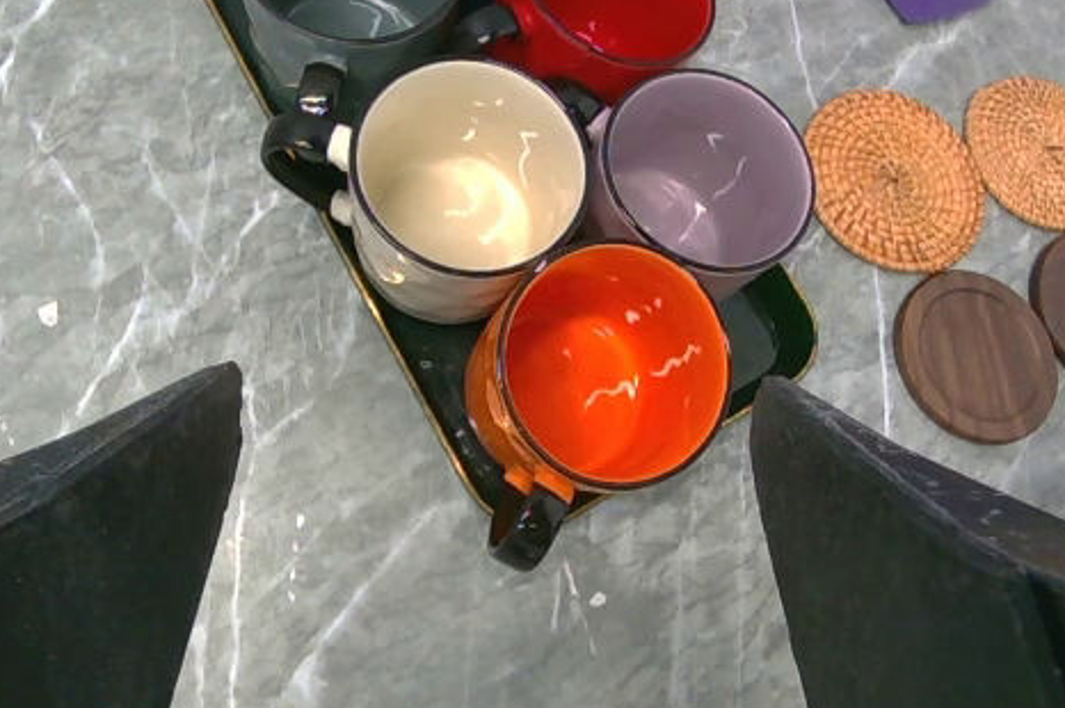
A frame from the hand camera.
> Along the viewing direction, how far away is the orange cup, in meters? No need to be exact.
0.39 m
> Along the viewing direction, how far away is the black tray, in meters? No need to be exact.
0.43 m
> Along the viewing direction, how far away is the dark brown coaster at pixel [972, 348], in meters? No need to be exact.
0.45 m
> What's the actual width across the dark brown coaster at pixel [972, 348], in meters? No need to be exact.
0.09 m
